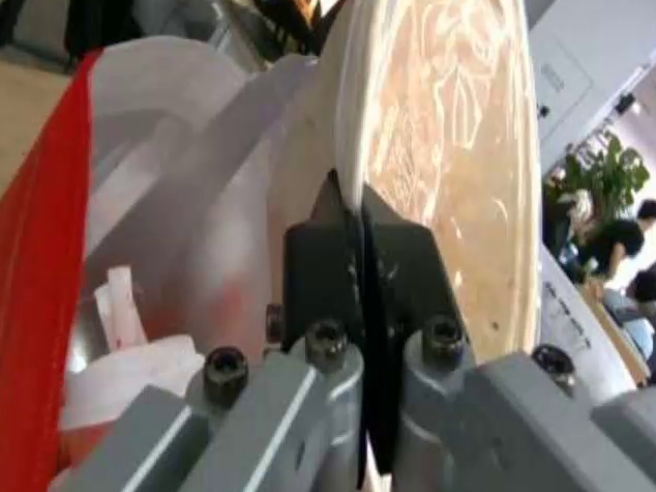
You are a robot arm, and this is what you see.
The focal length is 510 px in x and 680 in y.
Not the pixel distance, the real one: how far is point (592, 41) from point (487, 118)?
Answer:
~539.0 cm
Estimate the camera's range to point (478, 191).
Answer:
~21.5 cm
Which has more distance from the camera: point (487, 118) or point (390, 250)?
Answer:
point (487, 118)
